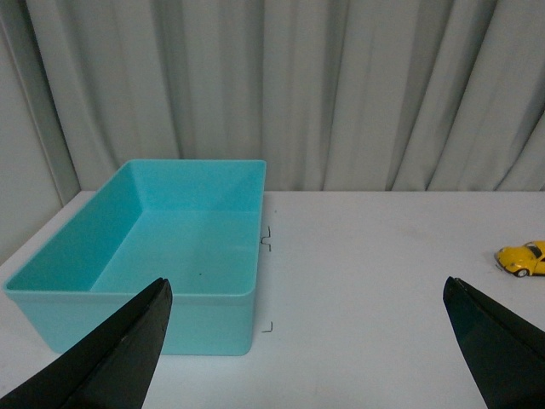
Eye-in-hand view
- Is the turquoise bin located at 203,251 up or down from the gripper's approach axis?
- down
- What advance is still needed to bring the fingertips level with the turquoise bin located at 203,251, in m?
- ~0.351 metres
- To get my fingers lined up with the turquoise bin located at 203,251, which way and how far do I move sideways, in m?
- 0.116 metres left
